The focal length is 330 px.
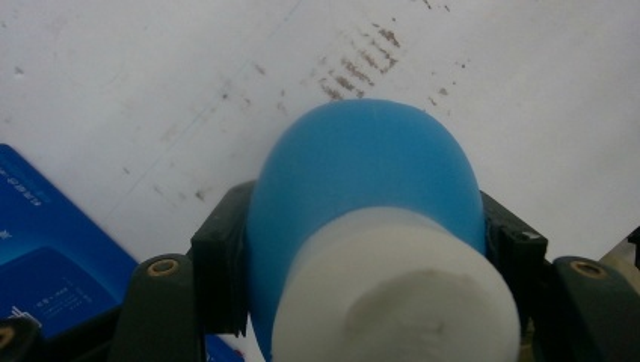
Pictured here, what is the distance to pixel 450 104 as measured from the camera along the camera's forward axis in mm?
239

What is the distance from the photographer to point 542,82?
0.237 m

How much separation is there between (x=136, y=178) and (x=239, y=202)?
0.191m

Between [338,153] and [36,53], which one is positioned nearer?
[338,153]

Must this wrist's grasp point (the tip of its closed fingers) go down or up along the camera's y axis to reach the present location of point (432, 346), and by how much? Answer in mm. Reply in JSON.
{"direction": "down", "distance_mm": 21}

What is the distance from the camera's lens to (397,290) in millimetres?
54

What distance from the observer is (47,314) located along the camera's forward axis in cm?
17.4

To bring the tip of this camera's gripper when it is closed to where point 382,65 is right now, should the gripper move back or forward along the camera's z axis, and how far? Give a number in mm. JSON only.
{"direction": "forward", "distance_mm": 121}

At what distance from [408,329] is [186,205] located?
227 mm

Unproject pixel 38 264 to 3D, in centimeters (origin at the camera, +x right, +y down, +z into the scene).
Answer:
(-16.5, 4.9, 19.0)

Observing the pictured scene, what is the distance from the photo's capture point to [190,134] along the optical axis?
242 millimetres

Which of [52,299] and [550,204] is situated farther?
[550,204]

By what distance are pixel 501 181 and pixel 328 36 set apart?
0.168 metres

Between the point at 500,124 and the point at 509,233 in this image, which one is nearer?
the point at 509,233

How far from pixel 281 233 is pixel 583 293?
62mm

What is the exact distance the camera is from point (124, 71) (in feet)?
0.771

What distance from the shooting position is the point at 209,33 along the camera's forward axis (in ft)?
0.759

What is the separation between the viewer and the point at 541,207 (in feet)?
0.824

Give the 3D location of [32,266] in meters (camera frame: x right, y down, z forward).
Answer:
(-0.165, 0.049, 0.187)

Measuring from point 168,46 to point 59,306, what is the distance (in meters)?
0.178

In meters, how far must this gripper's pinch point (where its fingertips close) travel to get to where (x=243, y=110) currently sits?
0.153

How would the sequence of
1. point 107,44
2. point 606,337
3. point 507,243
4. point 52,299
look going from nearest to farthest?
point 606,337
point 507,243
point 52,299
point 107,44

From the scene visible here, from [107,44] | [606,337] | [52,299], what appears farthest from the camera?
[107,44]

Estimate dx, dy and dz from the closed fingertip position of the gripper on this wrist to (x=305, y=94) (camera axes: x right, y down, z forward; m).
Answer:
(-0.020, -0.071, 0.124)

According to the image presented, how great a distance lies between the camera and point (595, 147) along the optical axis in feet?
0.800

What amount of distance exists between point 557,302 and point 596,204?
0.817 ft

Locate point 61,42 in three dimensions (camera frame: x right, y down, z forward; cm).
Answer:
(-18.5, -9.9, 23.2)
